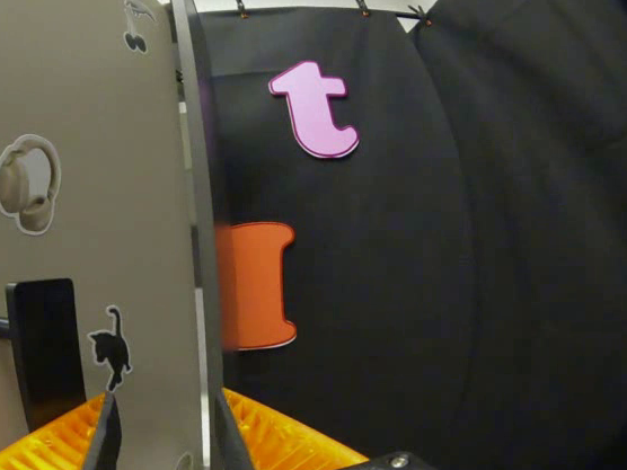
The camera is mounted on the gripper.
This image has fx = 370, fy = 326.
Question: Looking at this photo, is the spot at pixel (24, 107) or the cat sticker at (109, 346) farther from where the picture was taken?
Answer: the cat sticker at (109, 346)

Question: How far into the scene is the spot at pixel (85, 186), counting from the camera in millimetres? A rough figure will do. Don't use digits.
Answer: one hundred fifty-two millimetres

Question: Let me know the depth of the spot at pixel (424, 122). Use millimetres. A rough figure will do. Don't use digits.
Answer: six hundred ninety-four millimetres

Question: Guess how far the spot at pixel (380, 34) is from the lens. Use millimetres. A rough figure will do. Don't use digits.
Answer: seven hundred twelve millimetres

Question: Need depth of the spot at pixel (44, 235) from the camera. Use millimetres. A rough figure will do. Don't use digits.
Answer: one hundred twenty-two millimetres

